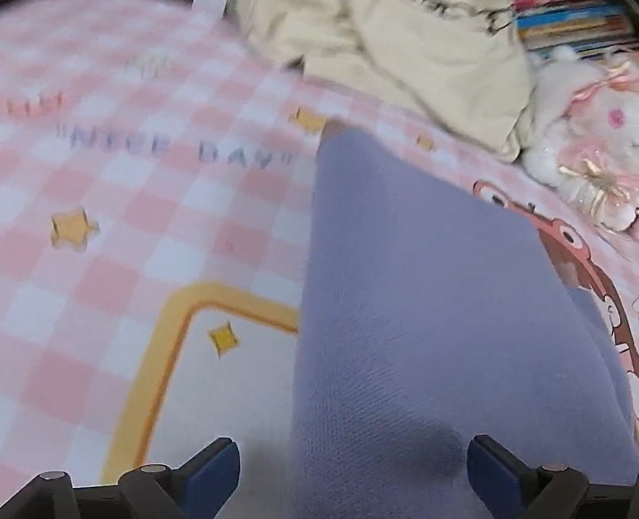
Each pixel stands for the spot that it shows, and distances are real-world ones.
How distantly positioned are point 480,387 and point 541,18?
1.617ft

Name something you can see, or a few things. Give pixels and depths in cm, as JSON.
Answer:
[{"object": "pink checked bed sheet", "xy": [42, 251], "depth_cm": 19.7}, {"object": "white plush rabbit", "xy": [608, 152], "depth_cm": 39.7}, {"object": "lavender garment", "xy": [433, 302], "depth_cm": 16.8}, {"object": "crumpled cream garment", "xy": [403, 41], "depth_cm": 42.0}]

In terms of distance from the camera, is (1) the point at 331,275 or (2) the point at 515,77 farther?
(2) the point at 515,77

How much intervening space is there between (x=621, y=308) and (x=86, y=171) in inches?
17.08

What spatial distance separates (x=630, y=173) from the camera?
15.80 inches

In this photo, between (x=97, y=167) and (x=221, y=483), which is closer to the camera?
(x=221, y=483)

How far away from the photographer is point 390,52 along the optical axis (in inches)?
16.33

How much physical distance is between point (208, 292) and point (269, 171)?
10.7cm

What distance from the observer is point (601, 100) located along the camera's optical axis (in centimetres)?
38.0

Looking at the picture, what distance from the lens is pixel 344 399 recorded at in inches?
5.24

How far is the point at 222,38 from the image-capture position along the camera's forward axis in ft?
1.340

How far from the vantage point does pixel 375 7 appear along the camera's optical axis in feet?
1.347

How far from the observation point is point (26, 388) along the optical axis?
154 mm

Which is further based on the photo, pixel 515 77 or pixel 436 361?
pixel 515 77

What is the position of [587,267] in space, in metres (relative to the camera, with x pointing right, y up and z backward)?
(0.245, 0.000, -0.377)

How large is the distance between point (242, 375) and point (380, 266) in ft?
0.248

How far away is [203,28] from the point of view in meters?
0.413

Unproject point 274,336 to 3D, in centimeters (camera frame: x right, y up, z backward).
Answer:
(-2.1, -3.5, -21.2)
